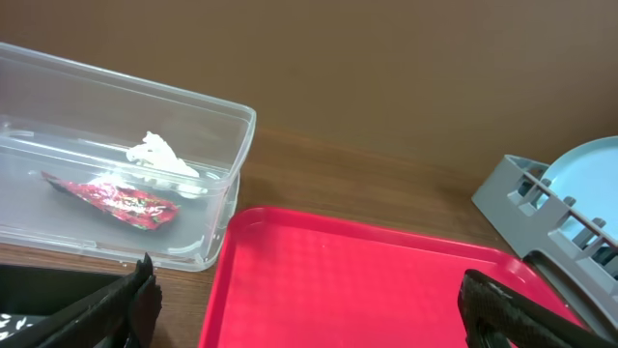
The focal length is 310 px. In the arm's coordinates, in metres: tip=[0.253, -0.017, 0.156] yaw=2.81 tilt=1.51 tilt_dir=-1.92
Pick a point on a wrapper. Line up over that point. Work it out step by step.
Wrapper: pixel (117, 199)
Spot straight below the gripper: below the image
Error right in the image ~ -0.140 m
Error up in the image ~ 0.161 m
Image right, in the arm's axes = (cos(yaw), sin(yaw)) = (cos(2.81), sin(2.81)) = (-0.946, 0.326)
Image up, in the arm's axes = (-sin(yaw), cos(yaw)) = (-0.326, -0.946)
Move = error right * image right + error up * image up = -0.140 * (-0.946, 0.326) + 0.161 * (-0.326, -0.946) = (0.080, -0.198) m
New position = tip + move = (0.253, -0.017) + (0.080, -0.198) = (0.333, -0.215) m
Distance to move = sqrt(0.080**2 + (-0.198)**2) = 0.214 m
Lined up already (within 0.02 m)? 0.214 >= 0.02, so no
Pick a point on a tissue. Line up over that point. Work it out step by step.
Tissue: pixel (159, 156)
Spot straight below the gripper: below the image
Error right in the image ~ -0.140 m
Error up in the image ~ 0.254 m
Image right, in the arm's axes = (cos(yaw), sin(yaw)) = (cos(2.81), sin(2.81)) = (-0.946, 0.326)
Image up, in the arm's axes = (-sin(yaw), cos(yaw)) = (-0.326, -0.946)
Move = error right * image right + error up * image up = -0.140 * (-0.946, 0.326) + 0.254 * (-0.326, -0.946) = (0.050, -0.286) m
New position = tip + move = (0.253, -0.017) + (0.050, -0.286) = (0.303, -0.303) m
Distance to move = sqrt(0.050**2 + (-0.286)**2) = 0.290 m
Lined up already (within 0.02 m)? 0.290 >= 0.02, so no
